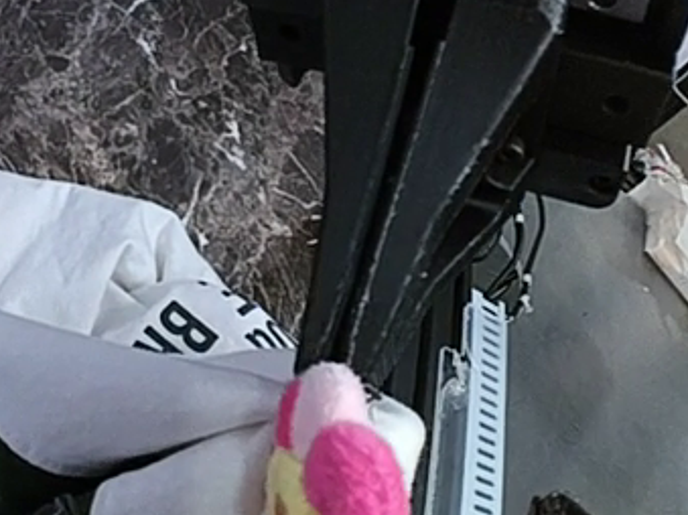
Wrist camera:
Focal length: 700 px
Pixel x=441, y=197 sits 5 in from the camera.
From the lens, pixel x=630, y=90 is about 6 in away.
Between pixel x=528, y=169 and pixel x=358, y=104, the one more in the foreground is pixel x=358, y=104.
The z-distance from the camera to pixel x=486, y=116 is 5 in.
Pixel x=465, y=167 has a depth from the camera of 5 in.
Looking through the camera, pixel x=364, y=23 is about 5 in away.
